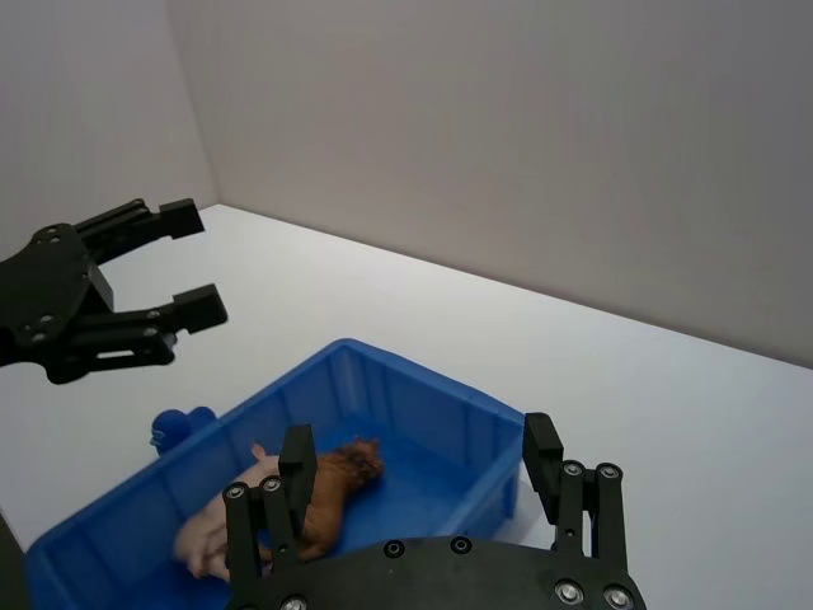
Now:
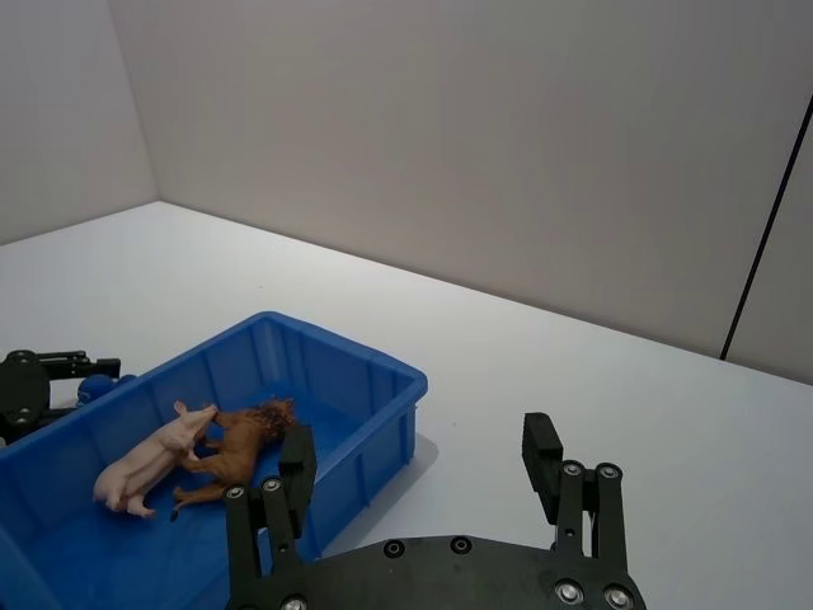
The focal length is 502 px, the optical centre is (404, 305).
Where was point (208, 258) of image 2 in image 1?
[276, 268]
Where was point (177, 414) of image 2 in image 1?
[255, 460]
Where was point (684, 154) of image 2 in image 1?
out of view
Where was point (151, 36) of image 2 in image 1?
[212, 38]
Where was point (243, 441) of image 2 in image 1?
[327, 492]
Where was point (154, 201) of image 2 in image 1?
[214, 204]
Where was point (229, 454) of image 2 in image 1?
[313, 508]
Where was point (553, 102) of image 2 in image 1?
[668, 87]
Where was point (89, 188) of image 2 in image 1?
[156, 197]
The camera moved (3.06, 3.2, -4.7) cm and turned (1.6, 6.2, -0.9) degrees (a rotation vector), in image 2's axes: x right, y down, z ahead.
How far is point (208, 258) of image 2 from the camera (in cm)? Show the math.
Same point in image 1: (276, 268)
Lens distortion: small
With the camera's turn undone = (276, 268) rotated by (-1.6, -6.2, 0.9) degrees = (217, 279)
Disparity in y = 279 − 258 = 21 px
Pixels from centre = 279 − 305 = -26 px
Depth = (focal length × move down − pixels from centre × move ahead) / disparity = (502 × 3.2 − (-26) × (-4.7)) / 21 = (1606.4 − 122.2) / 21 = 1484.2 / 21 = 70.7 cm
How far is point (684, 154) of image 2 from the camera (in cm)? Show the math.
Same point in image 1: out of view, so can't triangulate
Estimated depth ≈ 43.2 cm
